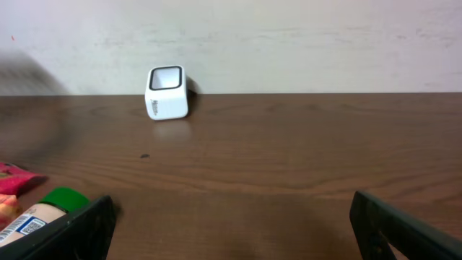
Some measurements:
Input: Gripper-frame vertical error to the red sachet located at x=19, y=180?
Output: 5.5 inches down.
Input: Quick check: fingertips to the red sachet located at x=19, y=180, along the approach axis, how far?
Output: 8.2 inches.
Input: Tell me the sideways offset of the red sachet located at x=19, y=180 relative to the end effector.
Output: 12.3 inches left.
